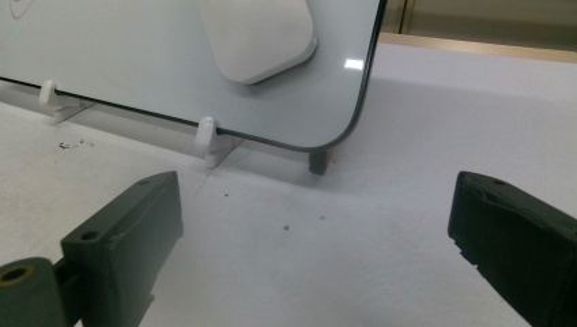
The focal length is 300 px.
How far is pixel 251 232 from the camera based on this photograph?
170 mm

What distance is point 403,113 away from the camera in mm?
253

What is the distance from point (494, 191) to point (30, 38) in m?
0.360

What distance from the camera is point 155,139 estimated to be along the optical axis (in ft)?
0.781

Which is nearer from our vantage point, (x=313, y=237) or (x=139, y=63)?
(x=313, y=237)

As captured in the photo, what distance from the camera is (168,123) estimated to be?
255mm

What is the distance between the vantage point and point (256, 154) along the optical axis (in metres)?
0.218

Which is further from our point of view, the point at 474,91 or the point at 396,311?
the point at 474,91

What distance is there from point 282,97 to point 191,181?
84 mm

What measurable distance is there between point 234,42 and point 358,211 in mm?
122

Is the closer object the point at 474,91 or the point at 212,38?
the point at 212,38

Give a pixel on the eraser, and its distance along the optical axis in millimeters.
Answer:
[259, 34], 163 millimeters

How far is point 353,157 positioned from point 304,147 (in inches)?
2.02

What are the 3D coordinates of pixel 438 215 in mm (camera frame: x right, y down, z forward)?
(89, 31, 173)

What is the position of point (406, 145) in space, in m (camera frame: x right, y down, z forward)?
(0.089, -0.014, 0.222)

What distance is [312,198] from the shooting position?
18.7 centimetres

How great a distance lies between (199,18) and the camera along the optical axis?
0.664 ft

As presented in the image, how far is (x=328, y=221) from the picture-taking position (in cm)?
17.3
